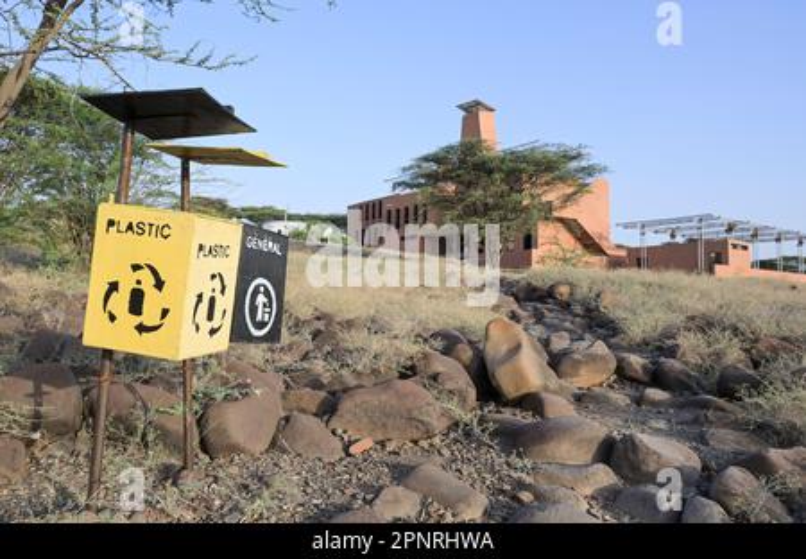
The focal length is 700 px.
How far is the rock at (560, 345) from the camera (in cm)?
683.2
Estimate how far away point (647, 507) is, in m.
3.203
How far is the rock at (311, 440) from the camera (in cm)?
390.0
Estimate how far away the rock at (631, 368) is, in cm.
606.1
